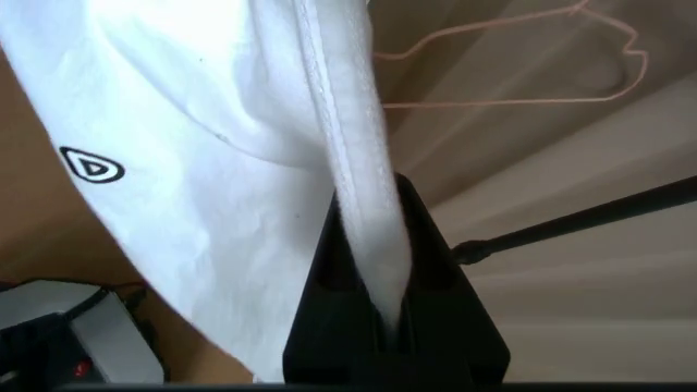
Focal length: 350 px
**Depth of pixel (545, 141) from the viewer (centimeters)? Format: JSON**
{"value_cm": 54.9}

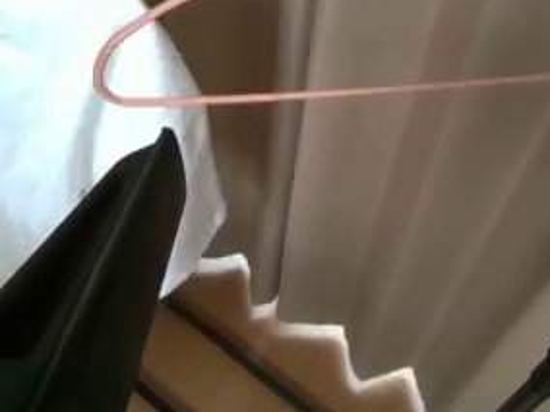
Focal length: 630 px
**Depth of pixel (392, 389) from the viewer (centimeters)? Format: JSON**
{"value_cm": 121.6}

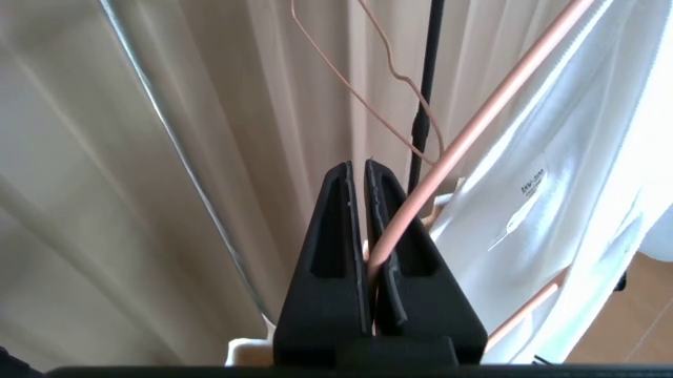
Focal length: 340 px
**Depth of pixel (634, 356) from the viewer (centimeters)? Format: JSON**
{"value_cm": 109.7}

